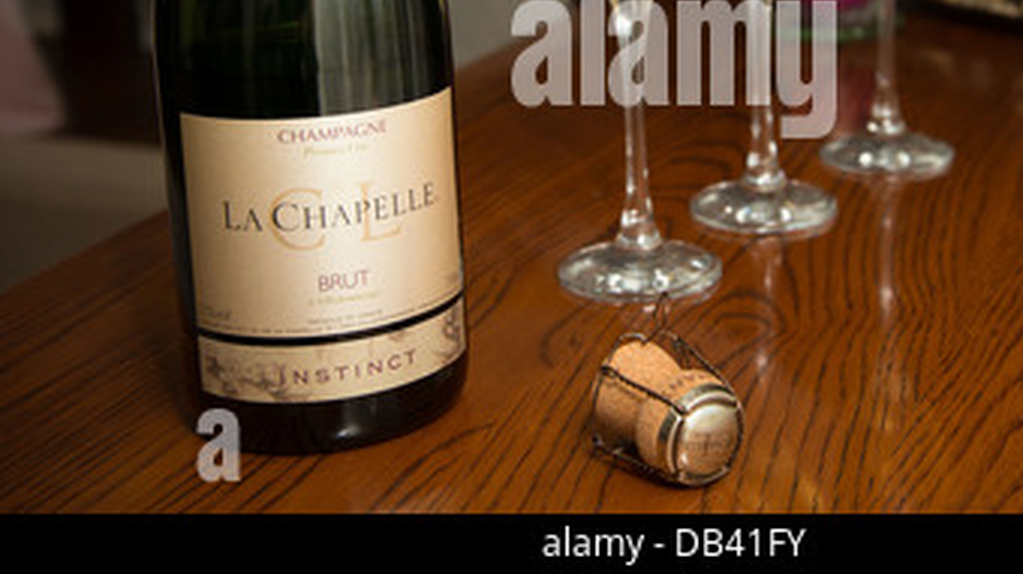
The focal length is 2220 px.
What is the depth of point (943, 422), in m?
0.66
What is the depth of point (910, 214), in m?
0.84
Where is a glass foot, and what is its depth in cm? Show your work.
Location: (639, 271)
Edge pixels: (561, 274), (720, 268)
Size in pixels = √((720 − 561)² + (274 − 268)²) = 159 px
True size ≈ 5.5 cm
Depth = focal length × true size / size in pixels = 2220 × 5.5 / 159 = 76.8 cm
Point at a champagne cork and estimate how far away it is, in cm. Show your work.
Location: (624, 395)
Edge pixels: (603, 437), (654, 344)
Size in pixels = √((654 − 603)² + (437 − 344)²) = 106 px
True size ≈ 3.1 cm
Depth = focal length × true size / size in pixels = 2220 × 3.1 / 106 = 64.9 cm
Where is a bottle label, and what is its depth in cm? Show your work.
Location: (326, 250)
Edge pixels: (281, 401), (365, 112)
Size in pixels = √((365 − 281)² + (401 − 112)²) = 301 px
True size ≈ 8.7 cm
Depth = focal length × true size / size in pixels = 2220 × 8.7 / 301 = 64.2 cm
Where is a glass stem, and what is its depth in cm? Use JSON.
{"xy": [633, 115], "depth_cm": 77.4}
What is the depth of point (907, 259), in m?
0.79
